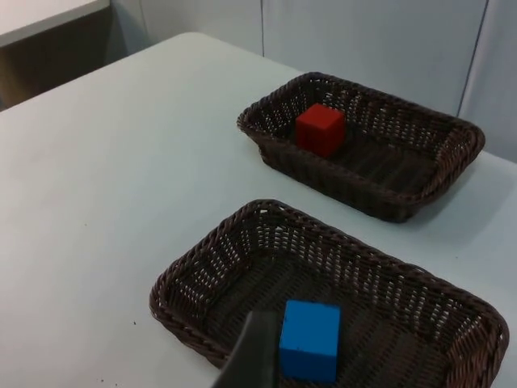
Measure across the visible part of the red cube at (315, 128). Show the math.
True size ≈ 7.2 cm
Edge pixels: (296, 121), (343, 138)
Apparent size = √((343 − 296)² + (138 − 121)²) = 50 px
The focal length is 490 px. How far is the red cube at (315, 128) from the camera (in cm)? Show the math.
Distance from the camera = focal length × true size ÷ apparent size = 490 × 7.2 ÷ 50 = 70.6 cm
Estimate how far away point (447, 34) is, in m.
0.69
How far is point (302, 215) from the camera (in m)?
0.54
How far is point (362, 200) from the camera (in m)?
0.61
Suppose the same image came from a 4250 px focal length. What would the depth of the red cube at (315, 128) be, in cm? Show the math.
Distance from the camera = focal length × true size ÷ apparent size = 4250 × 7.2 ÷ 50 = 612.0 cm
